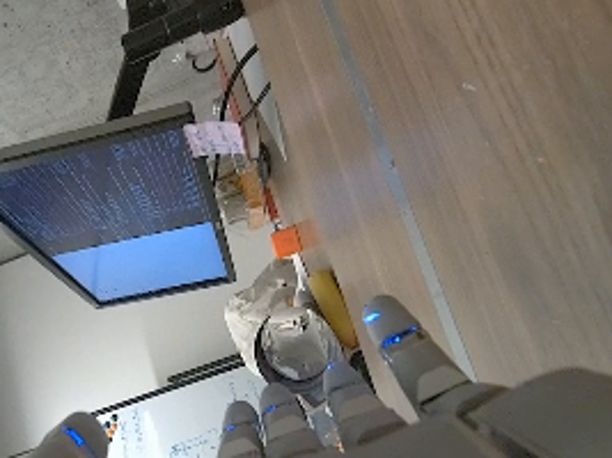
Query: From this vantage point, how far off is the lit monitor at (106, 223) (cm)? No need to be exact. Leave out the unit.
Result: 88
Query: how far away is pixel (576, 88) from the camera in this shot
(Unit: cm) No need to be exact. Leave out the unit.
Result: 16
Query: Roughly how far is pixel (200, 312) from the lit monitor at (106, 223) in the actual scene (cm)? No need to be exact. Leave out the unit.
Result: 154
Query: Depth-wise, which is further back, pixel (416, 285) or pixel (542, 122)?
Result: pixel (416, 285)
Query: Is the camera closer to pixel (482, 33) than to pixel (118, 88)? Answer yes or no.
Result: yes
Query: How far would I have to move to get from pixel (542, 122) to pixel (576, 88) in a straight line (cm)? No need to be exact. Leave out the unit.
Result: 2
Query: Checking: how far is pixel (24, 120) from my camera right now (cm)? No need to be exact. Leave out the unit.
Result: 155
